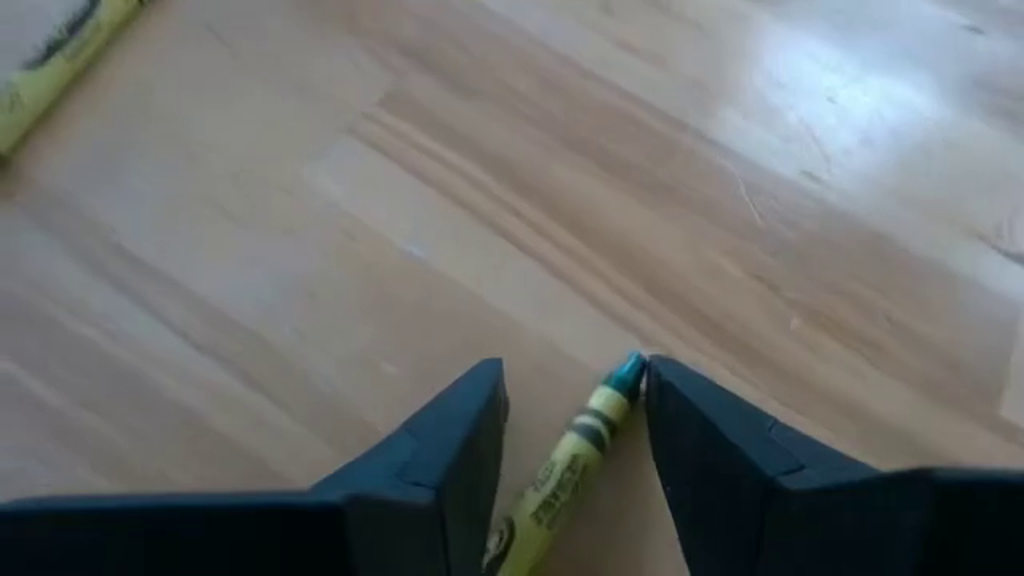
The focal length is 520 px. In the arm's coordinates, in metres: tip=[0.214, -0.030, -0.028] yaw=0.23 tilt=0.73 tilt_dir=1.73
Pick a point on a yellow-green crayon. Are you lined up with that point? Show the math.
Yellow-green crayon: at (570, 456)
Spot straight below the gripper: (573, 380)
Offset right in the picture ≈ -0.002 m
Offset up in the picture ≈ -0.016 m
Picture right, in the arm's axes = (cos(yaw), sin(yaw)) = (cos(0.23), sin(0.23)) = (0.974, 0.228)
Picture up, in the arm's axes = (-sin(yaw), cos(yaw)) = (-0.228, 0.974)
Move = offset right × picture right + offset up × picture up = -0.002 × (0.974, 0.228) + (-0.016) × (-0.228, 0.974) = (0.002, -0.016) m
New position = tip + move = (0.214, -0.030) + (0.002, -0.016) = (0.216, -0.046) m
Length of the move = √(0.002² + (-0.016)²) = 0.016 m
Lined up (within 0.02 m)? 0.016 < 0.02, so yes
